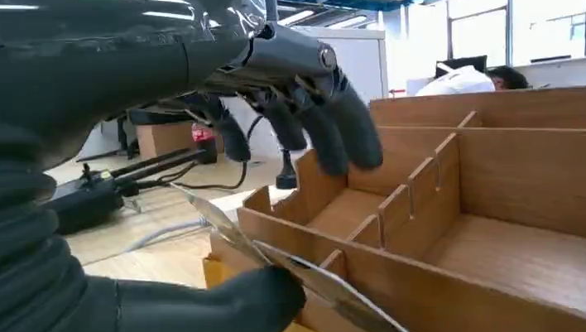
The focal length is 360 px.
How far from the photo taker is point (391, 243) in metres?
0.169

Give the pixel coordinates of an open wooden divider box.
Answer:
(525, 179)

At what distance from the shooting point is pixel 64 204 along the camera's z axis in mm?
455

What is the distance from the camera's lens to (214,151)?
3.020 ft

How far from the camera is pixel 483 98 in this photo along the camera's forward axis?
0.199 metres

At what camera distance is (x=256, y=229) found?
8.05 inches

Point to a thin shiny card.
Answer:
[334,291]

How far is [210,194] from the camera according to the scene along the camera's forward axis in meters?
0.603

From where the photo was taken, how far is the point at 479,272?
0.158 metres
